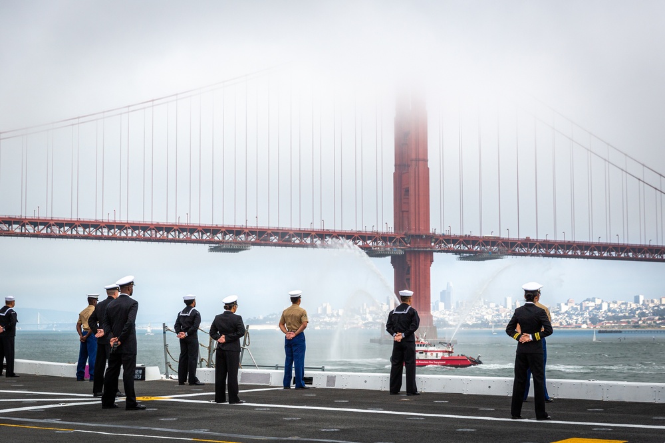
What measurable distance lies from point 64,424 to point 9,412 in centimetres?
144

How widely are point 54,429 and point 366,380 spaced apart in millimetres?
6361

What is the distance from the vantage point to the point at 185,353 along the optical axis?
1485cm

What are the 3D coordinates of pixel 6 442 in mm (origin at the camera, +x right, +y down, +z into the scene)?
(-2961, 2014, 7883)

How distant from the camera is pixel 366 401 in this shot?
11.9 meters

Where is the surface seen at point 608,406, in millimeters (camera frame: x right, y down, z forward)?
(3482, 2338, 10922)

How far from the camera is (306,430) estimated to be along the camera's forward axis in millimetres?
8859

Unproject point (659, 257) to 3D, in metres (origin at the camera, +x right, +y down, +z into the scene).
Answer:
(29.32, 3.22, 77.75)

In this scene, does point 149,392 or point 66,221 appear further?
point 66,221

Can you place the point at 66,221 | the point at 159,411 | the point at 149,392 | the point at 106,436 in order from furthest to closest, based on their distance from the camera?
the point at 66,221
the point at 149,392
the point at 159,411
the point at 106,436

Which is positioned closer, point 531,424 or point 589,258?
point 531,424

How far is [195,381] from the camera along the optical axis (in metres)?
14.9

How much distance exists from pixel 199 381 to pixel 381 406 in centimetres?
487

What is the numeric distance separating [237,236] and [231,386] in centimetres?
5893

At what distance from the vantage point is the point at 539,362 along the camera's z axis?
1023 centimetres

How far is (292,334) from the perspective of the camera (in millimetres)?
13836

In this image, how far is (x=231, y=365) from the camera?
39.0 feet

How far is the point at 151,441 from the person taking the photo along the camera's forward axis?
7992 millimetres

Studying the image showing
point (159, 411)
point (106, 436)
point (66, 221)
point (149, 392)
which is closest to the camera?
point (106, 436)

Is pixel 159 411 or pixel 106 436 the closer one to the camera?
pixel 106 436

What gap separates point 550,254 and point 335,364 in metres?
22.2

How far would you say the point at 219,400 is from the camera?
11.8 meters

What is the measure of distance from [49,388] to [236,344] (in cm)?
409
